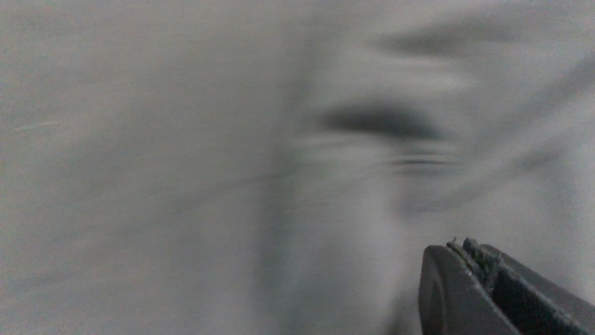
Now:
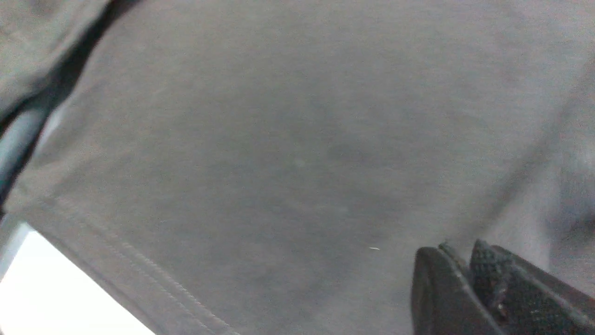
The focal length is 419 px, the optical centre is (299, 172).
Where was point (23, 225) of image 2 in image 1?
out of view
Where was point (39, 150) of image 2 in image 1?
out of view
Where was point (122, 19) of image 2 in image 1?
out of view
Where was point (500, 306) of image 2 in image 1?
on the gripper
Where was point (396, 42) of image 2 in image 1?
out of view
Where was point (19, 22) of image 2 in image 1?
out of view
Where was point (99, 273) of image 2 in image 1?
out of view
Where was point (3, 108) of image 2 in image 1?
out of view
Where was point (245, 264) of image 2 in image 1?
out of view
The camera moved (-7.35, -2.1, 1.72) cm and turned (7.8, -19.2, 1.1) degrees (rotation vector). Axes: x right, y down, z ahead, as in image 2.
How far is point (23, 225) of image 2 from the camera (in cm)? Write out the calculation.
Same point in image 1: out of view, so can't triangulate
Estimated depth: about 23.7 cm
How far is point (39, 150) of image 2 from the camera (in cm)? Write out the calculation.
Same point in image 1: out of view, so can't triangulate
Estimated depth: about 24.1 cm
